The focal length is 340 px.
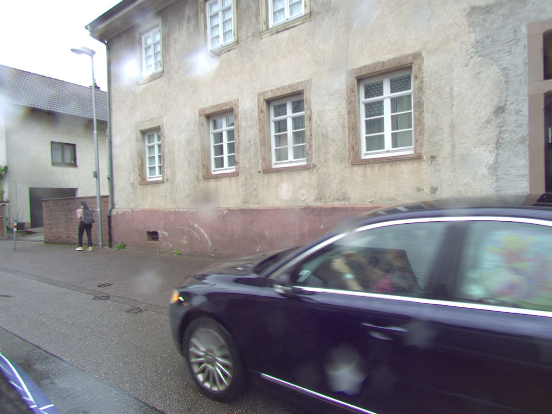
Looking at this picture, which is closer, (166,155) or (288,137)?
(288,137)

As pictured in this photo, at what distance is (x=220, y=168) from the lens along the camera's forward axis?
8.94 meters

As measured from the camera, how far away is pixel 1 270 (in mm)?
8691

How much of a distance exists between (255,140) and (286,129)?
0.85 metres

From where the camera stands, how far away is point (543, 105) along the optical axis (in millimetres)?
4529

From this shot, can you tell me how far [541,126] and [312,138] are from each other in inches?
145

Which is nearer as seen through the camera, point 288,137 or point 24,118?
point 288,137

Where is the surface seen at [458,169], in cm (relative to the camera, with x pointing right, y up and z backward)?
(283, 56, -520)

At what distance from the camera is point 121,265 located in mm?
8348

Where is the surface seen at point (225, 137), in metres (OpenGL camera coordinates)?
(-1.24, 1.65, -8.50)

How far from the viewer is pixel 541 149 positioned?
4.60 metres

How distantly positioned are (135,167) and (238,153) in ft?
14.1

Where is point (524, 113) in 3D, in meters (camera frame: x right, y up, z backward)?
(3.50, 1.28, -4.69)

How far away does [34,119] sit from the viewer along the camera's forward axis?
19118mm

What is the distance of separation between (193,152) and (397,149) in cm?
522

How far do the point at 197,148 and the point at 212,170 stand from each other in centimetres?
69

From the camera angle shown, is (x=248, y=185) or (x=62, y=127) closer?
(x=248, y=185)

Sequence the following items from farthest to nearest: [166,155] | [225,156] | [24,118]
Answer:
1. [24,118]
2. [166,155]
3. [225,156]

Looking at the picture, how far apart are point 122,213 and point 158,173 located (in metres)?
1.98

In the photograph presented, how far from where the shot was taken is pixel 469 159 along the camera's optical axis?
5134 mm

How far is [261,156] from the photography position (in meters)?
7.59

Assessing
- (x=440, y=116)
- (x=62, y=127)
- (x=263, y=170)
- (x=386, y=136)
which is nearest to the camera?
(x=440, y=116)

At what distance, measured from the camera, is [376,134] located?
6.20 meters
